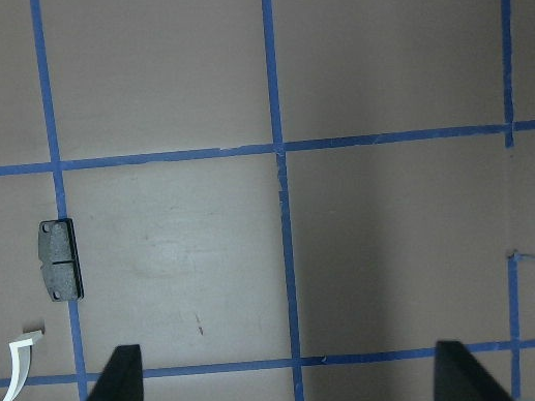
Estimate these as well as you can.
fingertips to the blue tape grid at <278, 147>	36.2 centimeters
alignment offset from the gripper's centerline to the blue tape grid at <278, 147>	right: 1.8 centimeters, then up: 5.3 centimeters
